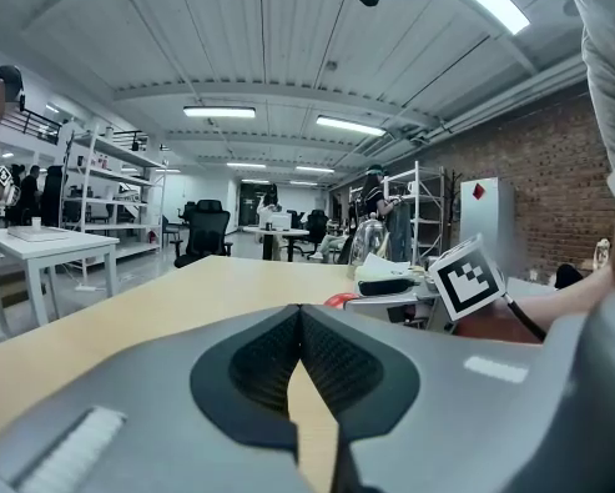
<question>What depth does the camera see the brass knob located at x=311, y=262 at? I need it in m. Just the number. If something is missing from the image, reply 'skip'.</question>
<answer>skip</answer>
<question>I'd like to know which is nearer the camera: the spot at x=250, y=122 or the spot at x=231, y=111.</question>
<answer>spot at x=231, y=111</answer>
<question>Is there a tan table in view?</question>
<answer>Yes.</answer>
